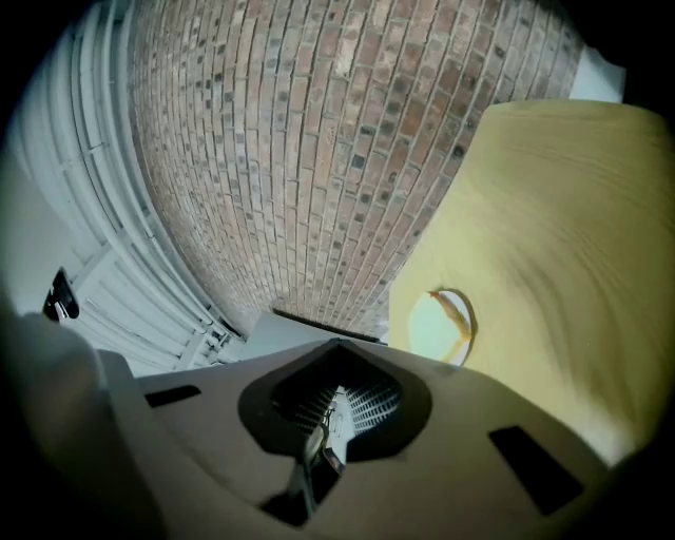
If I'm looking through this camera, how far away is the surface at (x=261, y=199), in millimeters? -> approx. 676 millimetres
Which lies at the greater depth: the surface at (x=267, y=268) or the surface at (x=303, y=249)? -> the surface at (x=267, y=268)
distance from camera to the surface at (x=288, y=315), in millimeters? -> approx. 1598 millimetres
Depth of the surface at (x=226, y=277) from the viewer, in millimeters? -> approx. 1330 millimetres
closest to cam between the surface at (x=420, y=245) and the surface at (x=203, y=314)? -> the surface at (x=420, y=245)
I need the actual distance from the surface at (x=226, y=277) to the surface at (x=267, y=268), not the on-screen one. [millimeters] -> approx. 638 millimetres
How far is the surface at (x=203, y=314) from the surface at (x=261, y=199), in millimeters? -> approx. 2127 millimetres
